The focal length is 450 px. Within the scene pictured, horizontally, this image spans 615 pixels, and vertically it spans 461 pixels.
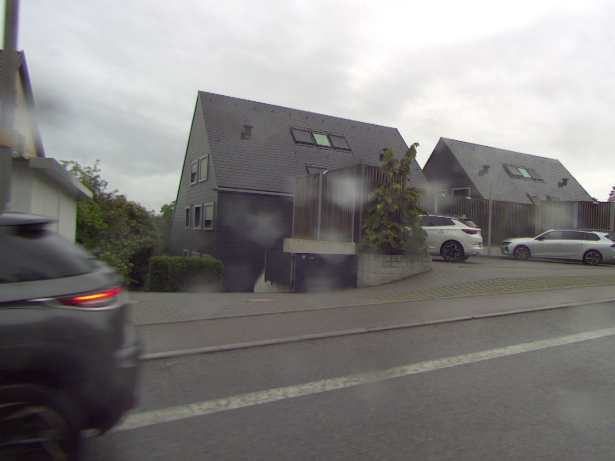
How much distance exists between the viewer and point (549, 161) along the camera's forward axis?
43.6 m

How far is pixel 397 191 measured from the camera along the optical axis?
12759 millimetres

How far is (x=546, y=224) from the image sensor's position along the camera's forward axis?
2342cm

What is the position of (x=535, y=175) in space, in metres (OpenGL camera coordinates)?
(20.72, 4.81, -40.05)

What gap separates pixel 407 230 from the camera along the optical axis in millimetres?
12781

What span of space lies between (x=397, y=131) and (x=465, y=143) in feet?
25.4

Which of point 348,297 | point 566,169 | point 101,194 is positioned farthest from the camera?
point 566,169

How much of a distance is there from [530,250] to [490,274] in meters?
9.33

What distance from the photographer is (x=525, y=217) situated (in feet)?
76.4

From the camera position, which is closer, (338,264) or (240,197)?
(338,264)

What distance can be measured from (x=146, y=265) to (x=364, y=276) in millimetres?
10373

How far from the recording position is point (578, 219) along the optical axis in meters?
22.9

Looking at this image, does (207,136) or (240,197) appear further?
(207,136)

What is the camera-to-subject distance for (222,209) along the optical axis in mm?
24031

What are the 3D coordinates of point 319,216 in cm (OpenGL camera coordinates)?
(40, 45, -1527)

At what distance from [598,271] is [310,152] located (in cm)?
1877

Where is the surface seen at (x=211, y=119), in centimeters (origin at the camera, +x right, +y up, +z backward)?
(-578, 640, -2748)

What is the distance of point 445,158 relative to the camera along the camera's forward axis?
3734 centimetres

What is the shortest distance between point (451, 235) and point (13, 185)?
1218cm

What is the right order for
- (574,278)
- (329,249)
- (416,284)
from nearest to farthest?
(416,284)
(574,278)
(329,249)

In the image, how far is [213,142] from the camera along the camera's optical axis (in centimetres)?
2612

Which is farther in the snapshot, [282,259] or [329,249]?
[329,249]

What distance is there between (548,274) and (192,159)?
2267cm
